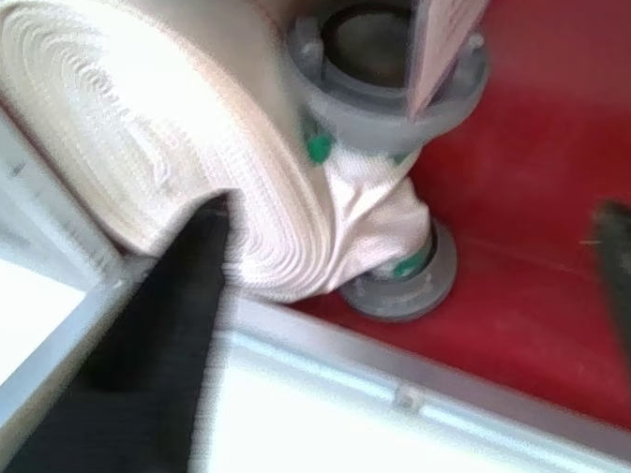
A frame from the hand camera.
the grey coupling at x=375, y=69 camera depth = 12 inches
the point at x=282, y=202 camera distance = 15 inches
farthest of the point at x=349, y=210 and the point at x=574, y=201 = the point at x=574, y=201
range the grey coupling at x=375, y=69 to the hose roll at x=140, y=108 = 5 inches
